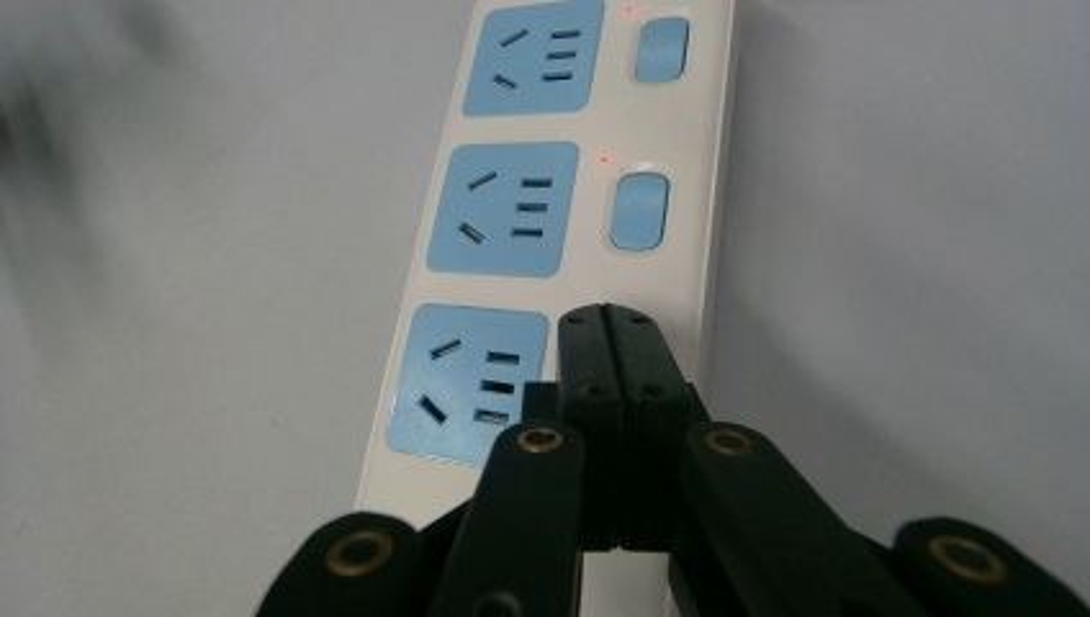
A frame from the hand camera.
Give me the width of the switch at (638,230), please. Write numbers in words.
ten millimetres
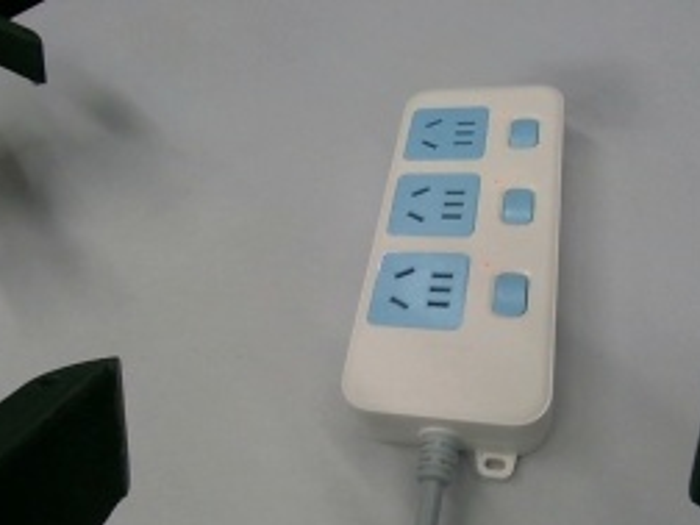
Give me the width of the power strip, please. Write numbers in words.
sixty-eight millimetres
